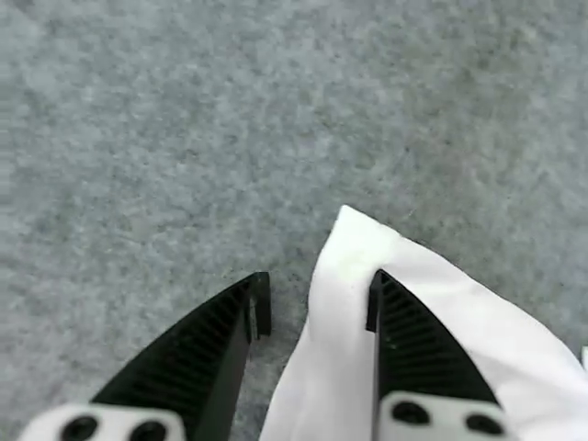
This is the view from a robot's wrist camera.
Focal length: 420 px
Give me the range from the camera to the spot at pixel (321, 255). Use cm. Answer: Around 13.3 cm
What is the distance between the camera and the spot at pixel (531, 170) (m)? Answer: Around 0.152 m
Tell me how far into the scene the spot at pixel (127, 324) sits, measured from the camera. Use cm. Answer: Around 12.2 cm
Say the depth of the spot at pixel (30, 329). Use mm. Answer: Around 117 mm
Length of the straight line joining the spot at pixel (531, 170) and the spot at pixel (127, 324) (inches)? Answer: Around 5.8 in
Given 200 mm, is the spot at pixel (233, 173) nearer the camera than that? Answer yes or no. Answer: Yes
